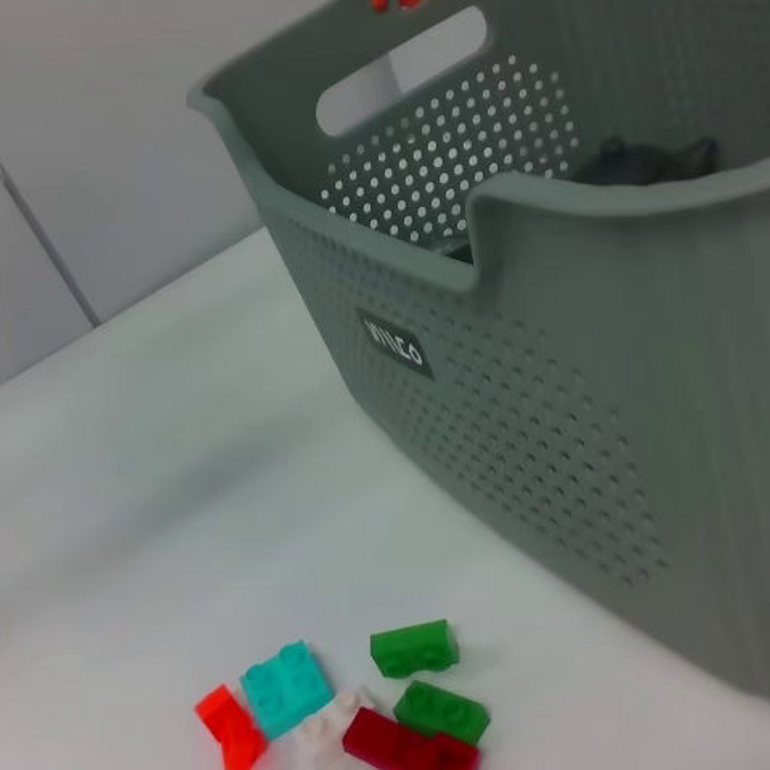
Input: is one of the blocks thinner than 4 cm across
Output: yep
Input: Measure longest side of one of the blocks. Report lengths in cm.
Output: 3.3 cm
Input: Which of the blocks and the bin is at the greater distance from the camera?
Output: the blocks
